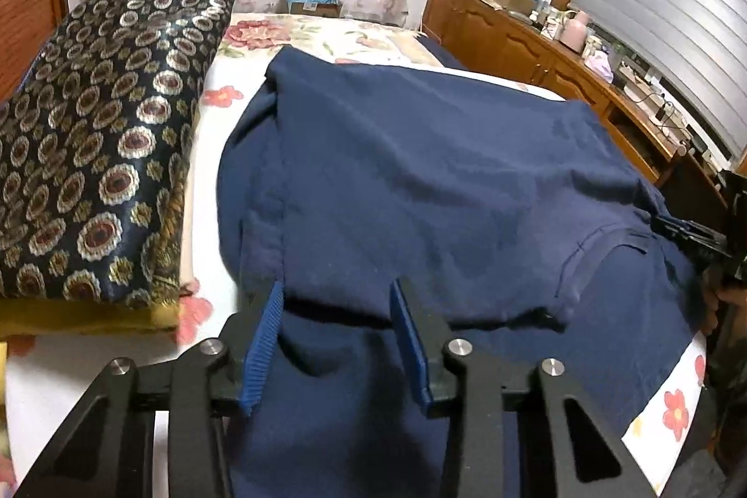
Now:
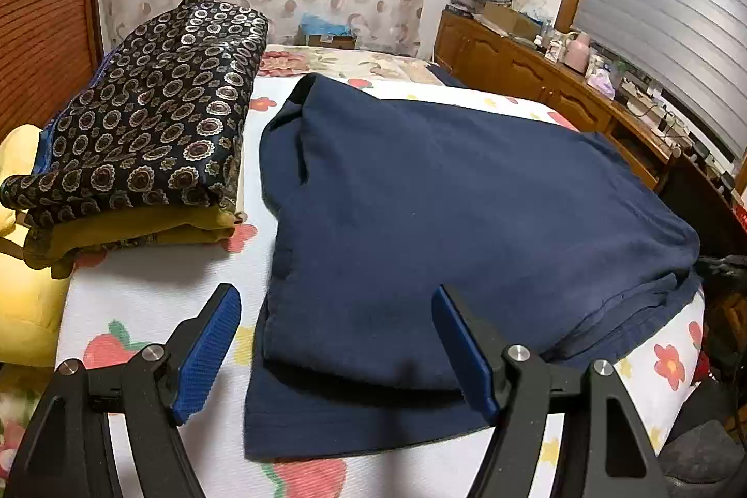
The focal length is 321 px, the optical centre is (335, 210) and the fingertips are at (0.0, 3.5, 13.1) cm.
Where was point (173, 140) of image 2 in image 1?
[70, 209]
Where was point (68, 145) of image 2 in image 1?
out of view
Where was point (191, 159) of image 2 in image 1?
[88, 256]
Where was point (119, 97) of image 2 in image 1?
[30, 116]
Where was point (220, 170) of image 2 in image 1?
[135, 269]
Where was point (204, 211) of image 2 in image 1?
[130, 312]
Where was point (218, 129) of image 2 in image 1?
[130, 187]
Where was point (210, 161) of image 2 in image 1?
[116, 258]
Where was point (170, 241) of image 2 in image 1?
[104, 332]
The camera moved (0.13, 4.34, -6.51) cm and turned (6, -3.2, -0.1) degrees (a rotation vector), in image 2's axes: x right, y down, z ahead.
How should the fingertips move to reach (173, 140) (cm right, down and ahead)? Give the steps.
Match in image 1: (70, 209)
Lens distortion: too large to triangulate
Estimated depth: about 14.8 cm
Right of the camera: about -8.4 cm
Down from the camera: about -3.6 cm
From the fingertips = (right, down, depth) - fingertips = (-8.4, -3.6, 14.8) - (0.0, 3.5, 13.1) = (-8.4, -7.1, 1.7) cm
Would the fingertips close on that exact spot? no
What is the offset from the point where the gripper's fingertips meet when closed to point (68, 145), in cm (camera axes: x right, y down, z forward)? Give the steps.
Match in image 1: out of view, so can't triangulate
Estimated depth: about 16.3 cm
Right of the camera: about -18.8 cm
Down from the camera: about -4.6 cm
From the fingertips = (right, down, depth) - fingertips = (-18.8, -4.6, 16.3) - (0.0, 3.5, 13.1) = (-18.8, -8.1, 3.2) cm
Would the fingertips close on that exact spot? no
